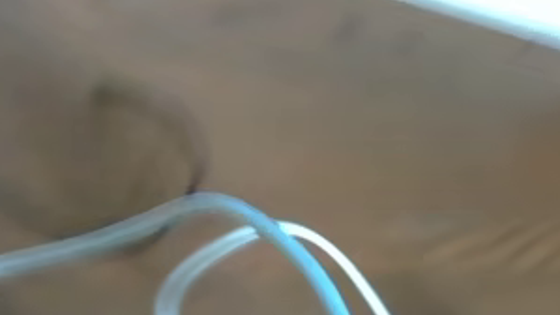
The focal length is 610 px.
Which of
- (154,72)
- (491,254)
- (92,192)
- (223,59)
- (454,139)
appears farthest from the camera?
(454,139)

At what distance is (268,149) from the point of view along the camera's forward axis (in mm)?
530

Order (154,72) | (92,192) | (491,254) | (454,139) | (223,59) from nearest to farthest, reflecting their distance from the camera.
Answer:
1. (92,192)
2. (154,72)
3. (223,59)
4. (491,254)
5. (454,139)

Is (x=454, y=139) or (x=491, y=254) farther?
(x=454, y=139)

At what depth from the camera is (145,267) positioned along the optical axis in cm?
44.0

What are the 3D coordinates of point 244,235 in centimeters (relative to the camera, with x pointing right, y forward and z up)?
(-2.6, 48.3, -6.1)

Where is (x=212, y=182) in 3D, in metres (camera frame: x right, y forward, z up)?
(-0.051, 0.492, -0.021)

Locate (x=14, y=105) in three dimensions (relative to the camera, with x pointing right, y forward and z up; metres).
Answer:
(-0.182, 0.454, 0.035)

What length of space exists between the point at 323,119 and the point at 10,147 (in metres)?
0.259

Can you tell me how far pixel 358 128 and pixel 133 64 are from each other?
210 millimetres

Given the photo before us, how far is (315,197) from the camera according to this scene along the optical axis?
0.528 meters

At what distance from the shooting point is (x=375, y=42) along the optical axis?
65.1cm

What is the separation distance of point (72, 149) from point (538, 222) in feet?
1.564

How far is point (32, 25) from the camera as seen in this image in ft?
1.604

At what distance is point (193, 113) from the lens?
1.685 feet

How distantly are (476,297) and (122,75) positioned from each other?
369mm

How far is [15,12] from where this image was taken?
1.600 ft

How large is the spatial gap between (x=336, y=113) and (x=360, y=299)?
0.180 m

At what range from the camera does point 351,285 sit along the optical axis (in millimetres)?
502

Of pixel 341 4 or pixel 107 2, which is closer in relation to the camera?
pixel 107 2

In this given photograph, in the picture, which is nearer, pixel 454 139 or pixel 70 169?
pixel 70 169

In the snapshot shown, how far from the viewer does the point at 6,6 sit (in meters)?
0.487

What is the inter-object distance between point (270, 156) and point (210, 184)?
63mm
